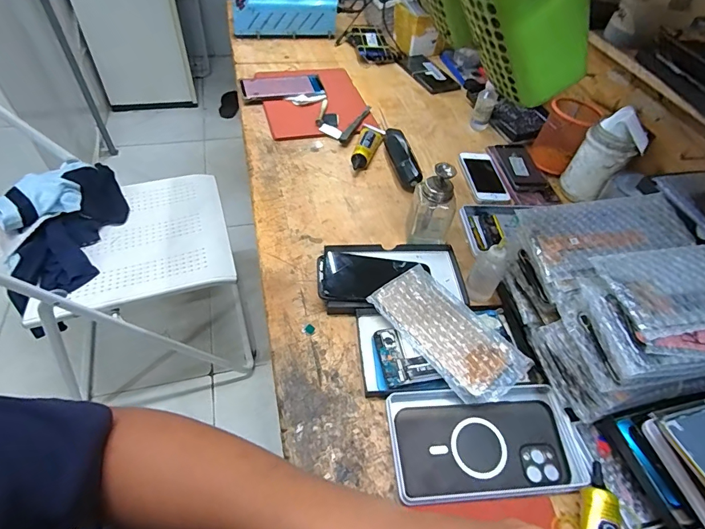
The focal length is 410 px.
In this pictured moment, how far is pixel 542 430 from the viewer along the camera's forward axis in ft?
1.34

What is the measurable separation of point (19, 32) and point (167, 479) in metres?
1.76

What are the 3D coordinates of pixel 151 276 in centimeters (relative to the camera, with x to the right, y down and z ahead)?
(-42.3, 2.6, 85.8)

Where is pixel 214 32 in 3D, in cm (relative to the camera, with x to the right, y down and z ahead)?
(-75.1, -125.9, 220.7)

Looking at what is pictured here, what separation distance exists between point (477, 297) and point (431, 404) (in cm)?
15.9

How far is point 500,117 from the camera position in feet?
2.54

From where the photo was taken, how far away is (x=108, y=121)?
6.035 feet

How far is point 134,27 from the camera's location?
5.876 feet

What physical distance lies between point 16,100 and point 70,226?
48.56 inches

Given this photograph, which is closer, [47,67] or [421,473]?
[421,473]

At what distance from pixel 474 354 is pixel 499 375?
1.27 inches

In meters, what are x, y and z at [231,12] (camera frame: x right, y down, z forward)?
(-0.307, -0.638, 1.029)

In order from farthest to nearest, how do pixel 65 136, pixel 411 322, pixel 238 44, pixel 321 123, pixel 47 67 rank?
pixel 65 136, pixel 47 67, pixel 238 44, pixel 321 123, pixel 411 322

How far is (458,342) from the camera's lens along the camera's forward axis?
17.58 inches

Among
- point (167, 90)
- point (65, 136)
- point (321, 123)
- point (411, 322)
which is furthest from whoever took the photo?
point (167, 90)

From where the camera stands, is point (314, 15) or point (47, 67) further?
point (47, 67)

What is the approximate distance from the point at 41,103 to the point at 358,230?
184.2cm

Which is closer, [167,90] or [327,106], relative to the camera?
[327,106]

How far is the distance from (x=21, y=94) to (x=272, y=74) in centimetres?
142.1

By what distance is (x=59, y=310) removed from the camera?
2.540ft

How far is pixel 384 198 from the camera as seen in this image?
640 millimetres

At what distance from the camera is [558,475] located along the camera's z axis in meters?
0.39

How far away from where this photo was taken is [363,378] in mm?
441
